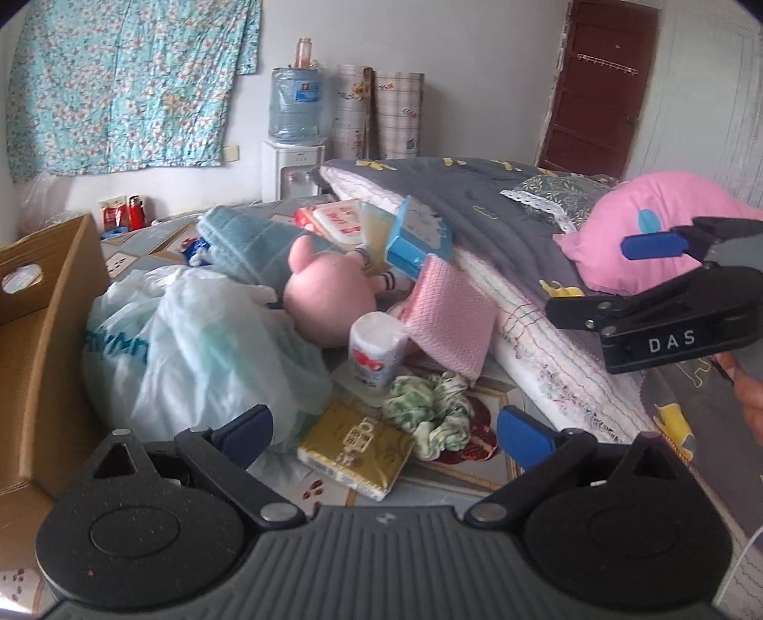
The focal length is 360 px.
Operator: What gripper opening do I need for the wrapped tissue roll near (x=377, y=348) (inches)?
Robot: about 1.9 in
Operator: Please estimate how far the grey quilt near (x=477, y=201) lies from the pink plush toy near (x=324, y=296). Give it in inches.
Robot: about 19.0 in
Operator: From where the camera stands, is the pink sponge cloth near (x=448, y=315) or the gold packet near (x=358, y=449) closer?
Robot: the gold packet
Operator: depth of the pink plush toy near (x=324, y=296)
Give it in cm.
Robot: about 29.6 cm
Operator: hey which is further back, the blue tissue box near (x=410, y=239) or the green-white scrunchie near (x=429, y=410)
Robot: the blue tissue box
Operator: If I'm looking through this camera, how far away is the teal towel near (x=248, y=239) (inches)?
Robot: about 11.9 in
